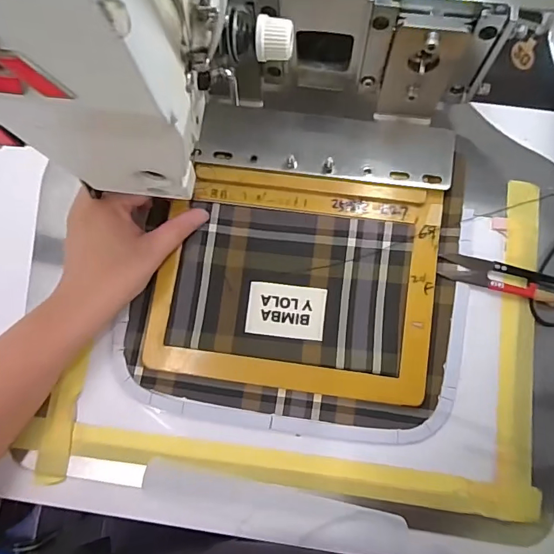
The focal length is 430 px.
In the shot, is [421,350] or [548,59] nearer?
[421,350]

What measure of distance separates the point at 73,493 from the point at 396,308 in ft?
0.91

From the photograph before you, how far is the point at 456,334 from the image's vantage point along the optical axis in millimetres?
320

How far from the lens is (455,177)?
1.132ft

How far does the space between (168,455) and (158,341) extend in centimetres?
8.5

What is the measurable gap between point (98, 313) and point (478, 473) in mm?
294

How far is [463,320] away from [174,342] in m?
0.22

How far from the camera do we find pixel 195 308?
0.34m

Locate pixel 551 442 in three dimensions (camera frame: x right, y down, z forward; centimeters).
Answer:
(20.2, 12.2, 30.0)

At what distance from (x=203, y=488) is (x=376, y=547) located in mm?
130

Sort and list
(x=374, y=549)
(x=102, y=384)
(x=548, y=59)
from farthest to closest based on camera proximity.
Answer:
(x=548, y=59) > (x=102, y=384) > (x=374, y=549)

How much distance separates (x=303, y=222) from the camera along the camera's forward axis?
13.62 inches

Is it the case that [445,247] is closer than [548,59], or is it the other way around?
[445,247]

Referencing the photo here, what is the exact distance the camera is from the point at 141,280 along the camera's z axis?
0.32 m

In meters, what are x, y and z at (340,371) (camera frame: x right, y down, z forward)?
(0.048, 0.072, 0.315)

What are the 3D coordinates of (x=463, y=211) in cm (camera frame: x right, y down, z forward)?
(14.8, -5.1, 34.1)

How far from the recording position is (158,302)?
0.34 meters

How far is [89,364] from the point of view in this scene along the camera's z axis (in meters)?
0.33

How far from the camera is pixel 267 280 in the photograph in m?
0.34

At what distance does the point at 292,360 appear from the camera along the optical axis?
320 mm

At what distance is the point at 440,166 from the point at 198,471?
296 mm

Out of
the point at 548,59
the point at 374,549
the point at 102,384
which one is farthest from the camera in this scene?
the point at 548,59
